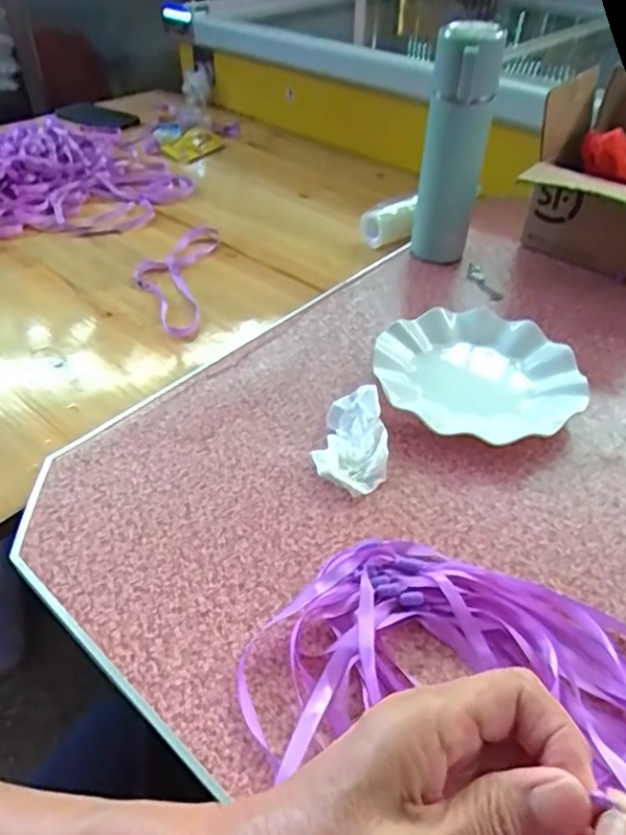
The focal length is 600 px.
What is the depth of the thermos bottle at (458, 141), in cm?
66.5
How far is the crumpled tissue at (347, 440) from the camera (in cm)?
49.7
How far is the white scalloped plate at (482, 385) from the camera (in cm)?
57.0
